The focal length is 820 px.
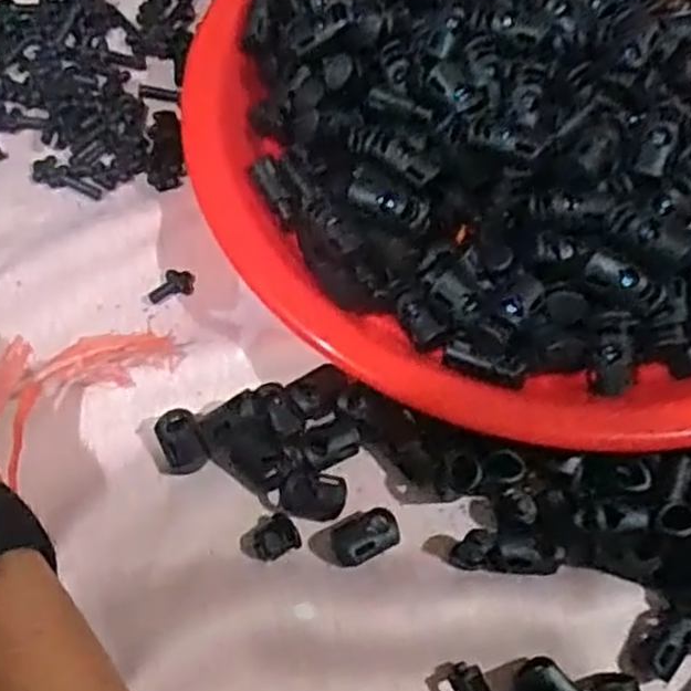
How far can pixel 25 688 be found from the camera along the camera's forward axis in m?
0.159

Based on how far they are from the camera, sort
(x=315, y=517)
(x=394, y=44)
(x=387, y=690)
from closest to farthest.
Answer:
(x=387, y=690)
(x=315, y=517)
(x=394, y=44)

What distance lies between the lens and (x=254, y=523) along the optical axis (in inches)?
10.22

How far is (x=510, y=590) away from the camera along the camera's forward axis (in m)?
0.255

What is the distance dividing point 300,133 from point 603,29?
0.382 feet

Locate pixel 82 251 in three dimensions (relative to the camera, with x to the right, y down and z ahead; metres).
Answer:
(-0.095, -0.034, 0.289)

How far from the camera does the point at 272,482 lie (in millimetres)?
264

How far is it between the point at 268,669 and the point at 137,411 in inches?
3.73

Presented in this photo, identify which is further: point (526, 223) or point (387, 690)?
point (526, 223)

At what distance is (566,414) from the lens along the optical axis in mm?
271

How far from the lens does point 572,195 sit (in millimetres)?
296

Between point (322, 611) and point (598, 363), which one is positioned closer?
point (322, 611)

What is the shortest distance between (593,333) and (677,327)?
0.029 metres

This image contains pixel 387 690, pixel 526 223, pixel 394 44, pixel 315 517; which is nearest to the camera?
pixel 387 690

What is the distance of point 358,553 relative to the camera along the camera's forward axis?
25.3 cm

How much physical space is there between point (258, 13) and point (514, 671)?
248 mm

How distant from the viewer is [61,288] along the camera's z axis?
0.283 meters

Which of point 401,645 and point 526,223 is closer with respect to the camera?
point 401,645

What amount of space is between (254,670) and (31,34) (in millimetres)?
266

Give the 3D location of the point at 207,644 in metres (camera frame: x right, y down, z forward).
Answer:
(-0.041, 0.089, 0.233)

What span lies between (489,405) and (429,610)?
0.067 meters

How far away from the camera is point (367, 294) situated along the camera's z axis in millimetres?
292

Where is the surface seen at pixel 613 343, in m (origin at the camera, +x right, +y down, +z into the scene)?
(0.084, 0.001, 0.282)
